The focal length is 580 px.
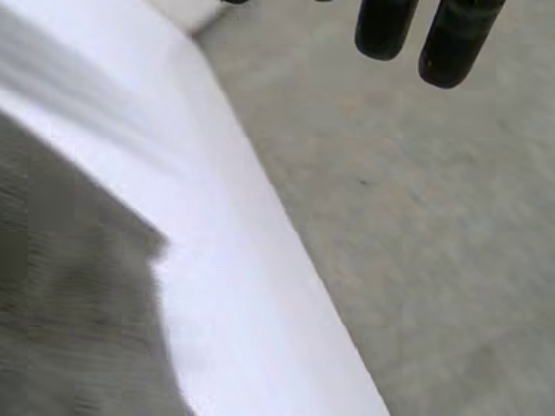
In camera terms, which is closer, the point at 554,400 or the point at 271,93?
the point at 554,400

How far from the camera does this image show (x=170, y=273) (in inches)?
15.46

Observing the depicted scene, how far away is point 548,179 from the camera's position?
2.017 feet

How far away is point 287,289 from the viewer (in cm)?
57.9

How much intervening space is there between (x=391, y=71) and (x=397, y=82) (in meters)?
0.018

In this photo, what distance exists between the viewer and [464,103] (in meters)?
0.672

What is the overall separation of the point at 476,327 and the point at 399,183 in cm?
17.7

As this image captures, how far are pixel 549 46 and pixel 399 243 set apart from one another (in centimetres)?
26.3

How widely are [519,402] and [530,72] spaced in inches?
13.38

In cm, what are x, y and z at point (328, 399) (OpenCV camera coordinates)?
(4.3, 16.5, 50.7)

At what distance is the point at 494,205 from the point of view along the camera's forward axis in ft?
2.070

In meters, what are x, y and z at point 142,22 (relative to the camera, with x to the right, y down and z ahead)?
(-0.167, -0.230, 0.701)

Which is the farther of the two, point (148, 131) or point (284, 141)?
point (284, 141)

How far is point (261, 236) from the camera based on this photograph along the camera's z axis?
602mm

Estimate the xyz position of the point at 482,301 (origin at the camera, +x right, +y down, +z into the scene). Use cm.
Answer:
(20.7, 9.5, 61.4)

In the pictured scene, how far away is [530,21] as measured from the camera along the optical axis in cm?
66.1

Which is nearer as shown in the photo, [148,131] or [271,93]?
[148,131]

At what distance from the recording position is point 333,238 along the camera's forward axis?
2.306 feet

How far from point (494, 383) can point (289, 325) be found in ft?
0.720

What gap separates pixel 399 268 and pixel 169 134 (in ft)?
0.971

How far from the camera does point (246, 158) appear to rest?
728 mm
